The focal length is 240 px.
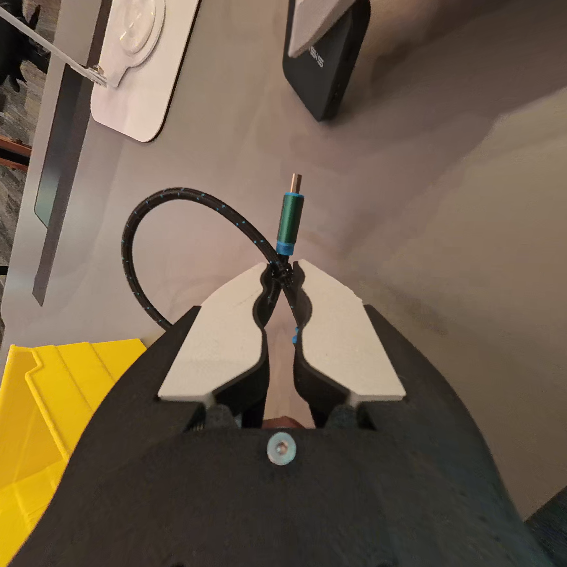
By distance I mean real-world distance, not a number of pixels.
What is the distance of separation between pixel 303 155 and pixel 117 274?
273 mm

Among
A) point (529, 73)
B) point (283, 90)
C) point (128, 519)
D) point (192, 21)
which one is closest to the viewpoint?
point (128, 519)

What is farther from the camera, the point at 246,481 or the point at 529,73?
the point at 529,73

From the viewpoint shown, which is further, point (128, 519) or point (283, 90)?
point (283, 90)

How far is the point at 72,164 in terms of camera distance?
14.24 inches

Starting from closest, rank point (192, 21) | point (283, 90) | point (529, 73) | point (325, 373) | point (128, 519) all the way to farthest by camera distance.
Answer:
point (128, 519) → point (325, 373) → point (529, 73) → point (283, 90) → point (192, 21)

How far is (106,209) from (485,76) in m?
0.395

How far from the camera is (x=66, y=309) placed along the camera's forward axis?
0.375 m

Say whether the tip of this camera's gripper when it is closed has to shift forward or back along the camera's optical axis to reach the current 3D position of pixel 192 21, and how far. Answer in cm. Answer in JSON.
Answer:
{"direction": "forward", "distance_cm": 9.4}

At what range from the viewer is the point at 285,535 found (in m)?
0.039

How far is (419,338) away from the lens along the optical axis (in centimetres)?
14.8

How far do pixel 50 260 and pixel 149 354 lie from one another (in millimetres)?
484

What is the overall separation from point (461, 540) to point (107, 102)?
461 mm

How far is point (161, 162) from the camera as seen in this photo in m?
0.264

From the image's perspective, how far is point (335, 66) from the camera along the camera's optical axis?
135mm

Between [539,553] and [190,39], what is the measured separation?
1.247ft

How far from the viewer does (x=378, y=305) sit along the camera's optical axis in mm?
159

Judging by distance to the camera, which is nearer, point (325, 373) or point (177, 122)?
point (325, 373)

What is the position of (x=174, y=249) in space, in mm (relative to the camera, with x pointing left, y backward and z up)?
(116, -255, 36)

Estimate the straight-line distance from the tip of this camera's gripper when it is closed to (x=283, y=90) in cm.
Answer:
15.3

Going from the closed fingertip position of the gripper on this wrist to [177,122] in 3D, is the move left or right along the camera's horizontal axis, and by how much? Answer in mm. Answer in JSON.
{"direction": "left", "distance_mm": 112}

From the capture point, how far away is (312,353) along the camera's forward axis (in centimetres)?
7.4

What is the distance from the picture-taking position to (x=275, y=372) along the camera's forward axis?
197mm

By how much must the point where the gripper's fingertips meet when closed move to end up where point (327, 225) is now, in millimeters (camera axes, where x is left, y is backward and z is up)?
(-32, -33, 33)

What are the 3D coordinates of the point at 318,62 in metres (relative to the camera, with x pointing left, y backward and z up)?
(-0.021, -0.144, 0.134)

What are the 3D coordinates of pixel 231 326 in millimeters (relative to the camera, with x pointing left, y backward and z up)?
(18, -84, -15)

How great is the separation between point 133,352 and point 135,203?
17.6 centimetres
